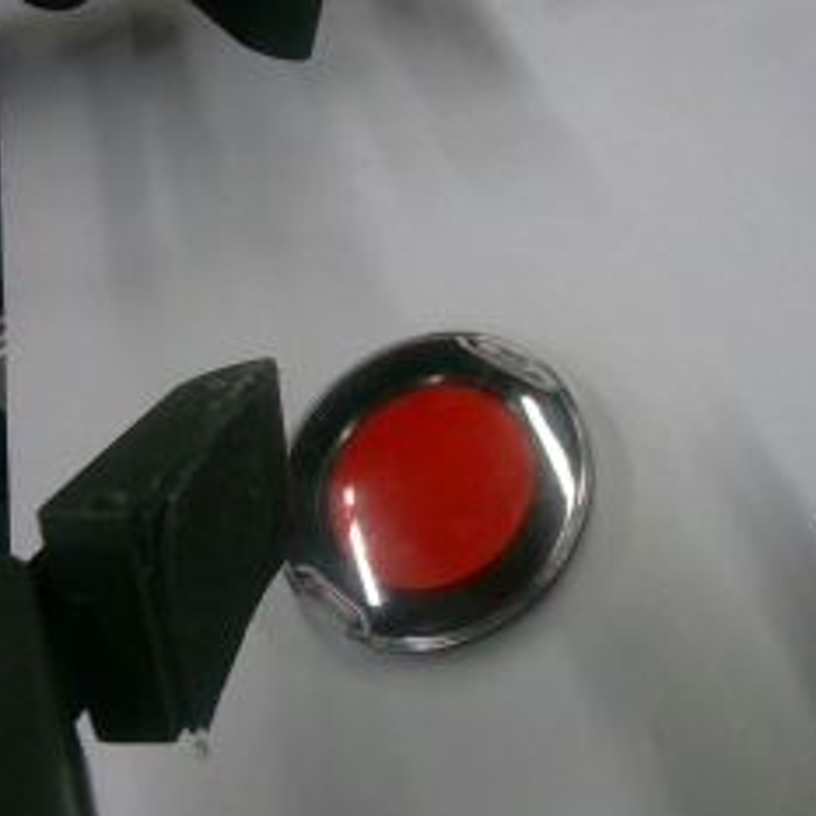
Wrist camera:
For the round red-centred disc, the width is 4 cm.
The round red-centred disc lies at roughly 14 cm from the camera.
